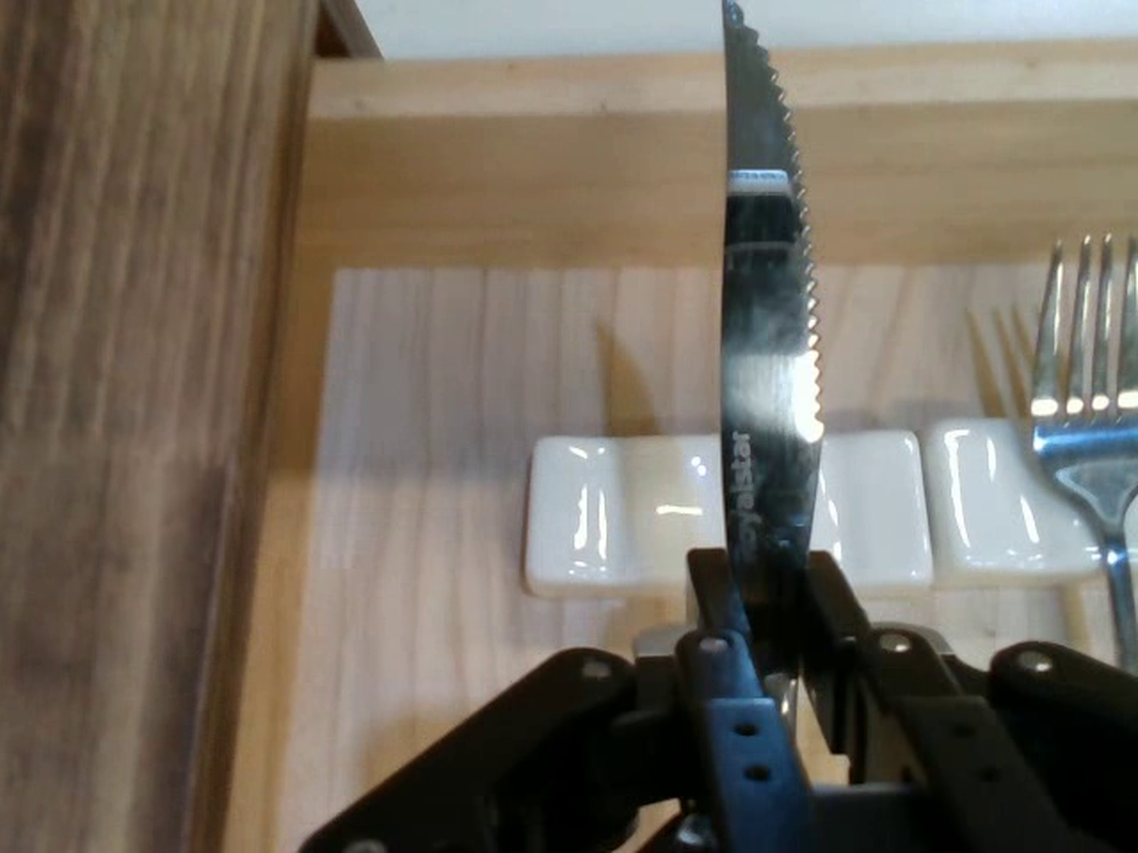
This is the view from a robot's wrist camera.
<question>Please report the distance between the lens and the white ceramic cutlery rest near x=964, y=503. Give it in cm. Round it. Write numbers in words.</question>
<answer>twenty-eight centimetres</answer>
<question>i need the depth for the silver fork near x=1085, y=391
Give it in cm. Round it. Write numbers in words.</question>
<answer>twenty-seven centimetres</answer>
